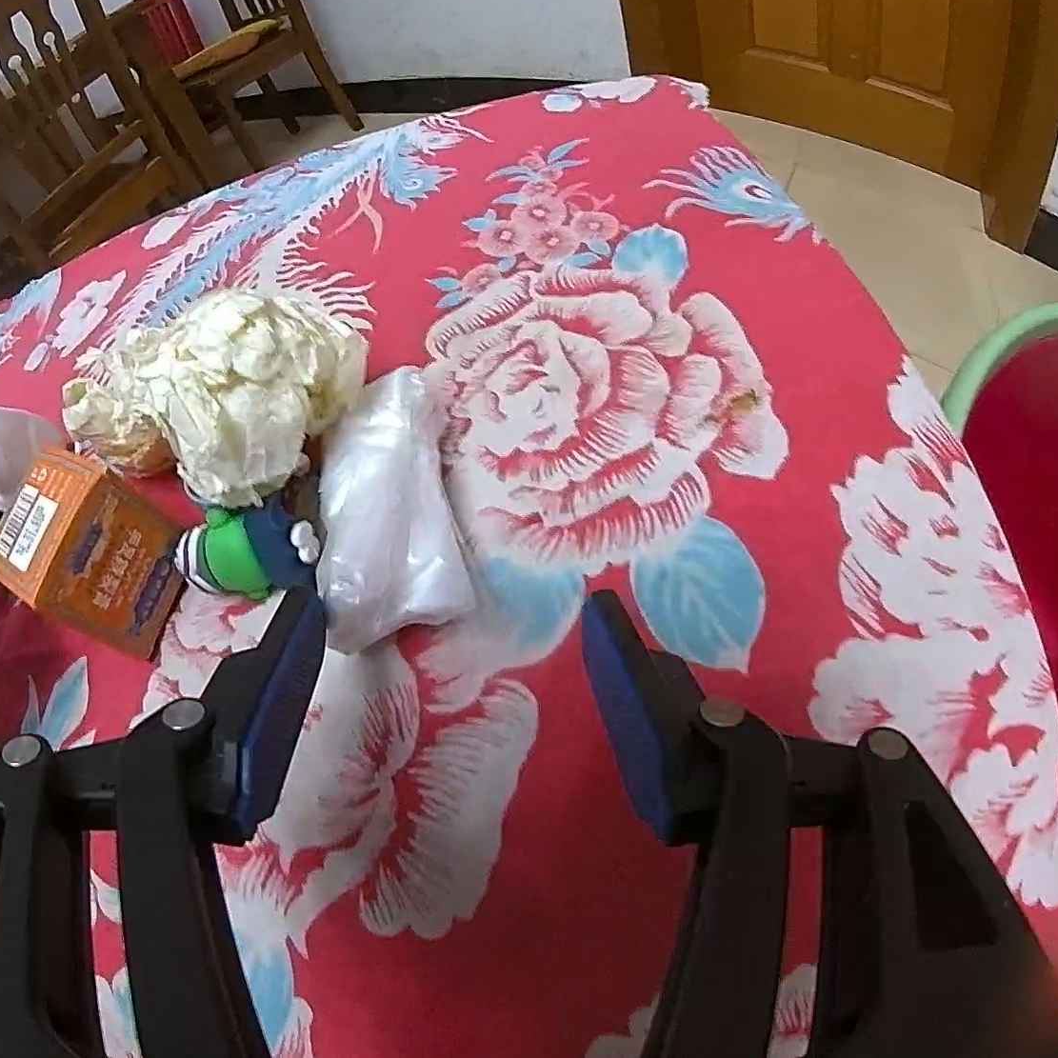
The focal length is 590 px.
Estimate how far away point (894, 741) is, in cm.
6.1
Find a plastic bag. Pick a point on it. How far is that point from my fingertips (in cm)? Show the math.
Where the fingertips would meet: at (459, 612), depth ≈ 12.9 cm
Plastic bag: at (392, 526), depth ≈ 13.4 cm
Ahead = object depth − fingertip depth = 13.4 − 12.9 = 0.5 cm
Right of the fingertips ≈ -1.5 cm
Down from the fingertips ≈ -1.9 cm
Straight-line distance = √(ahead² + right² + down²) = √(0.5² + (-1.5)² + (-1.9)²) = 2.5 cm
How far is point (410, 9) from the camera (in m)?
1.29
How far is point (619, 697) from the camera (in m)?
0.09
